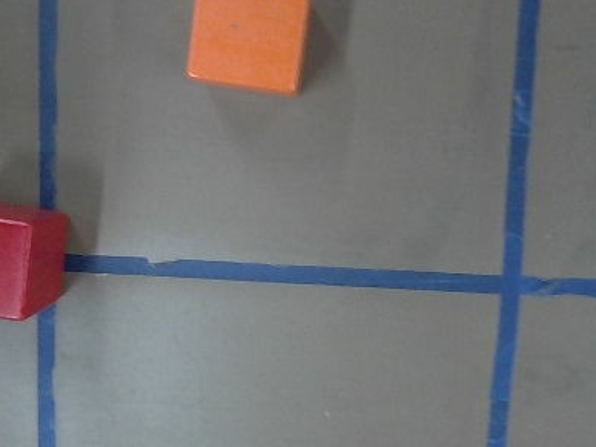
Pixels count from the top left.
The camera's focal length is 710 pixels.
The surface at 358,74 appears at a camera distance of 36.6 cm.
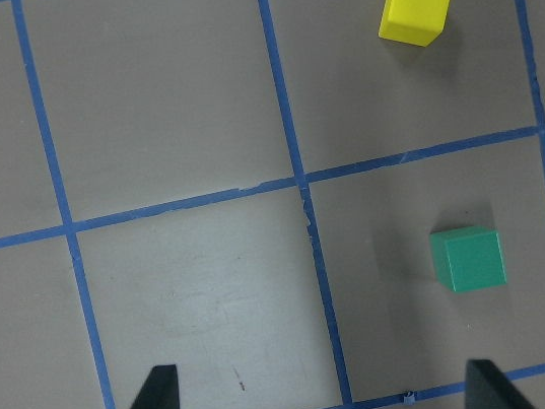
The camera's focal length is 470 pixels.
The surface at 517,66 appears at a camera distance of 45.3 cm.
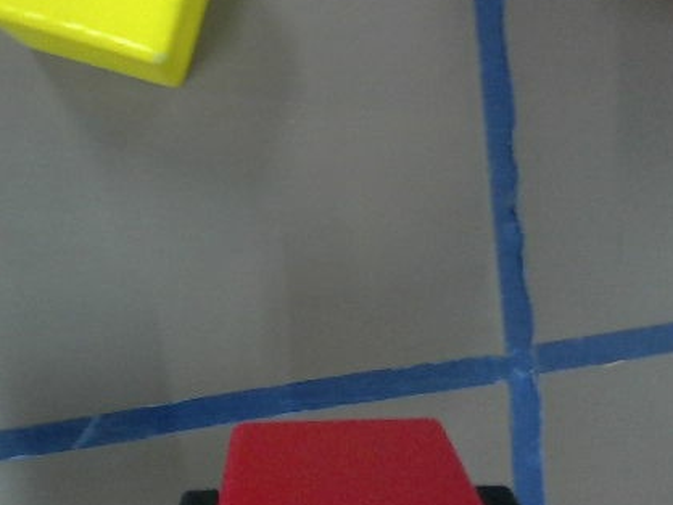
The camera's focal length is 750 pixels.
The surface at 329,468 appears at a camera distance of 14.6 cm.
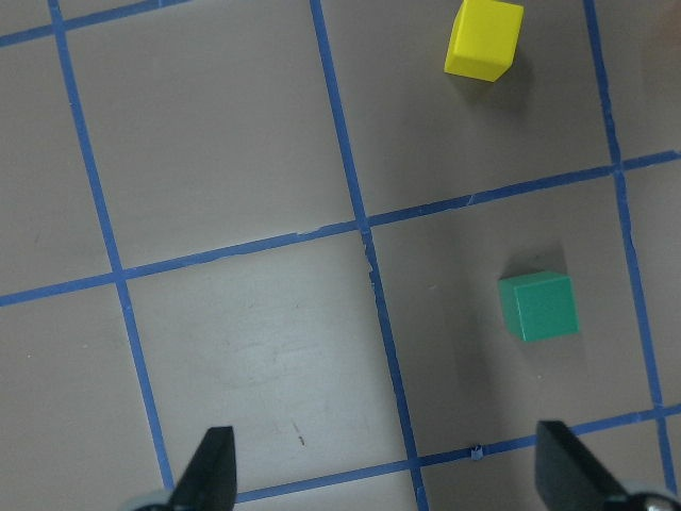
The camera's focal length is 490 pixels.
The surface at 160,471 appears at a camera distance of 48.4 cm.
